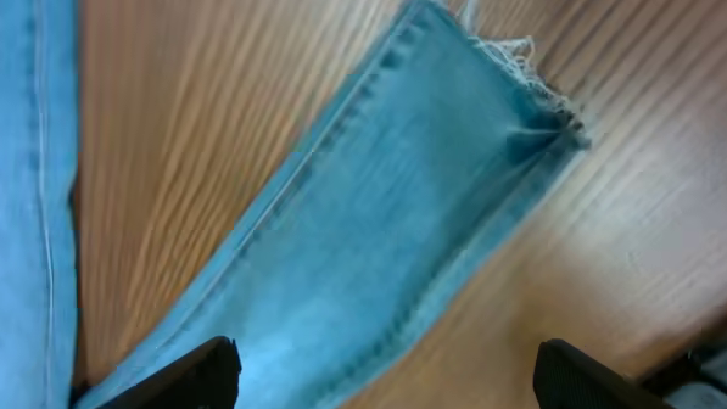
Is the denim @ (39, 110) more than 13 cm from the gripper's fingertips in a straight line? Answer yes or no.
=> yes
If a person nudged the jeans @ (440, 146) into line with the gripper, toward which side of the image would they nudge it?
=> left
